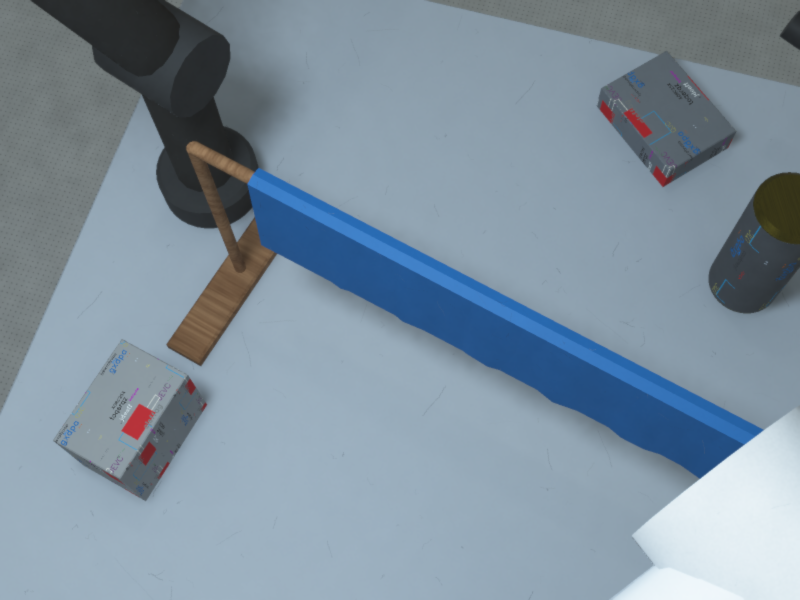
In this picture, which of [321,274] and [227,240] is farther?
[227,240]

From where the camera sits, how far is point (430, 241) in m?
0.87

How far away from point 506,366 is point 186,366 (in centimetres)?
27.1

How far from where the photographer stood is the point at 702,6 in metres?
1.96

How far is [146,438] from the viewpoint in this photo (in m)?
0.74

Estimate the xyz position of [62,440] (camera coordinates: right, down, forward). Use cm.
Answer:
(-22.6, 9.4, 73.9)

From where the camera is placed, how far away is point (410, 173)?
0.89 metres

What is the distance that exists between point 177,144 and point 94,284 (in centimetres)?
14.9

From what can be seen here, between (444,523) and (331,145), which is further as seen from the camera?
(331,145)

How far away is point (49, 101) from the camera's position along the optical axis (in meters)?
1.91

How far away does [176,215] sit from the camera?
875 millimetres

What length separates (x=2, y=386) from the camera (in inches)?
67.77

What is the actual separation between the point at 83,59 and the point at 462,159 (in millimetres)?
1250

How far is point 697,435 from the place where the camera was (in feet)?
2.04

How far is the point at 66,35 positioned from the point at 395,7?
1.19 m

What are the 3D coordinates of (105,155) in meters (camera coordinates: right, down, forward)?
(-0.500, -0.245, 1.871)

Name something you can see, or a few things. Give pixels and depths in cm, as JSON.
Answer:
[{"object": "can", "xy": [760, 248], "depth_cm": 74.4}]

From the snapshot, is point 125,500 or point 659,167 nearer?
point 125,500
